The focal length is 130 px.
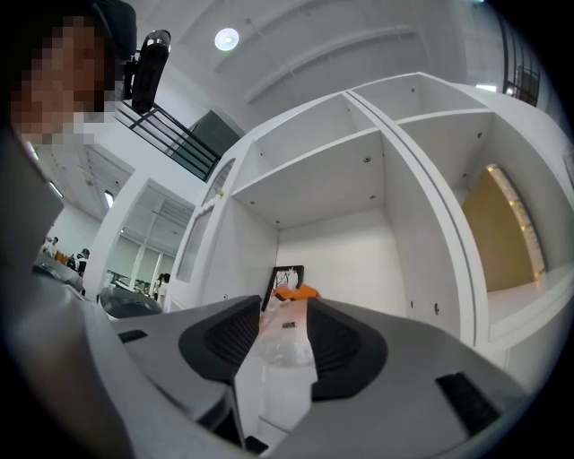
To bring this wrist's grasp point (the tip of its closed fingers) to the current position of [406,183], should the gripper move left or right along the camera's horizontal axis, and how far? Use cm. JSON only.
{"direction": "right", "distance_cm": 17.4}

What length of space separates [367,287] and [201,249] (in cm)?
41.7

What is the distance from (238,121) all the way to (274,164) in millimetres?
3366

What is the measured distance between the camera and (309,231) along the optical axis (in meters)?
0.448

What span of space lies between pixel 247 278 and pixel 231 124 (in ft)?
12.587

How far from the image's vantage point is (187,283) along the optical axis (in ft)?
0.946

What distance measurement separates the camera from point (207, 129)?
108.83 inches

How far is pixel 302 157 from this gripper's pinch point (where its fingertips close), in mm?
244

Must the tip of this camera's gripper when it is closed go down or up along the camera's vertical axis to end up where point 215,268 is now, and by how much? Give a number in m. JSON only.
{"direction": "down", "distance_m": 0.037}

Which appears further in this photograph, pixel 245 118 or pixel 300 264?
pixel 245 118

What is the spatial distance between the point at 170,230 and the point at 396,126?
13.945 feet

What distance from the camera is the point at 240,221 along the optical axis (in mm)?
375

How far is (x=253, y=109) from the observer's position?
261.1 cm

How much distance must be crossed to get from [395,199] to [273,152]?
1.622ft

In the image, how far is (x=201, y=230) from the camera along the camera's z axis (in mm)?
373

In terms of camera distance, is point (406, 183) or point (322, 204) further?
point (322, 204)

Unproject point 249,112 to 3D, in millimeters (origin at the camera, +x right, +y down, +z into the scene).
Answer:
(-918, -2883, 2659)

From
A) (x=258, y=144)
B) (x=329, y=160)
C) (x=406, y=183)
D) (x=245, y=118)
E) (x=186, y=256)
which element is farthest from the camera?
(x=245, y=118)

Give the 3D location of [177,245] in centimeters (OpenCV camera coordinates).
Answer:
(-362.9, 52.3, 373.7)

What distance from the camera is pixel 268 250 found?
45.0cm

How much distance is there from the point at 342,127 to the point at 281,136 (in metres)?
0.234

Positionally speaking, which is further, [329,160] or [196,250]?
[196,250]

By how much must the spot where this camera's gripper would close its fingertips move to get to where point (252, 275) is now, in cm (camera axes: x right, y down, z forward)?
(-9.3, 8.0, 26.5)

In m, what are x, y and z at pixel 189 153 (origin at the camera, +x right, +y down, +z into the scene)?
(-1.687, -1.313, 1.867)

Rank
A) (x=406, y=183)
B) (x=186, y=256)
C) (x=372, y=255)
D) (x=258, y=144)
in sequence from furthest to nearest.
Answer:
(x=258, y=144) > (x=186, y=256) > (x=372, y=255) > (x=406, y=183)

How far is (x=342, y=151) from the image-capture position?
0.219m

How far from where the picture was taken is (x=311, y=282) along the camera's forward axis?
0.371m
